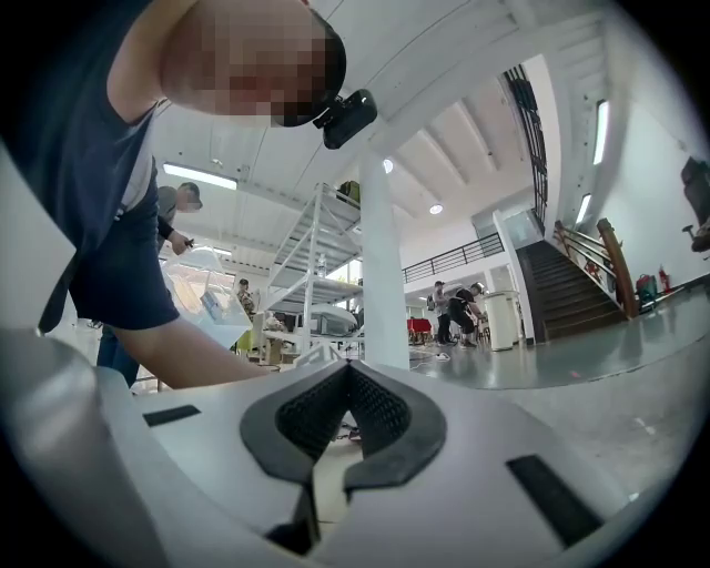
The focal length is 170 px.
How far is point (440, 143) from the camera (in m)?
4.23
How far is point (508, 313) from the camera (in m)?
1.72
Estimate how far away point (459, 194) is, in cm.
612.6
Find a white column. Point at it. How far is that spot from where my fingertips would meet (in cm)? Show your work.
Where the fingertips would meet: at (343, 358), depth ≈ 10.7 cm
White column: at (383, 277), depth ≈ 122.1 cm
Ahead = object depth − fingertip depth = 122.1 − 10.7 = 111.4 cm
Right of the fingertips ≈ 22.6 cm
Down from the fingertips ≈ -6.9 cm
Distance = √(ahead² + right² + down²) = √(111.4² + 22.6² + (-6.9)²) = 113.9 cm
